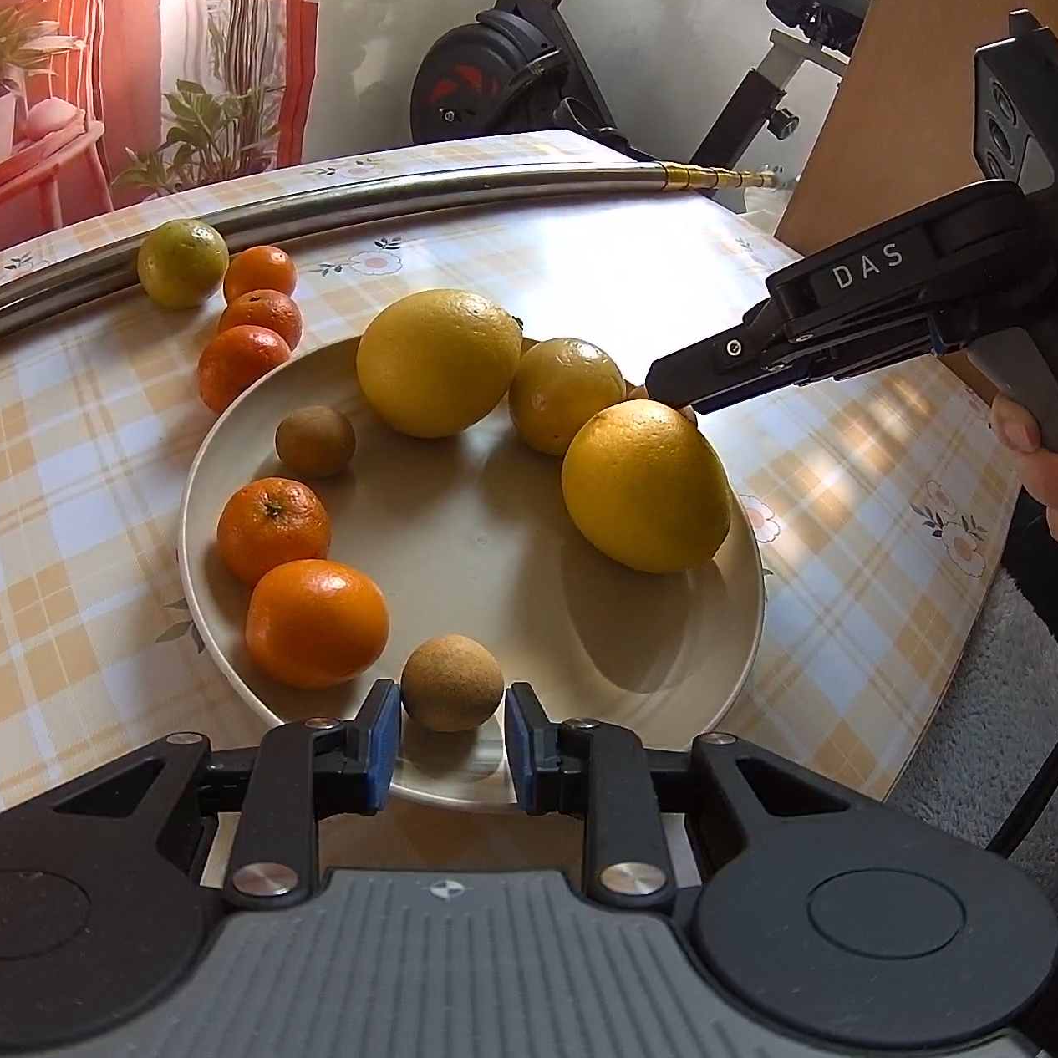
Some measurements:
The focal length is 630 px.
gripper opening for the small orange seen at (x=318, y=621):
38 mm
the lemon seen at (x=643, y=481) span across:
60 mm
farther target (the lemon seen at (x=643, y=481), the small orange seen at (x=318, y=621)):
the lemon
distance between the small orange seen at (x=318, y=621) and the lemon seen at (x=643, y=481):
103 mm
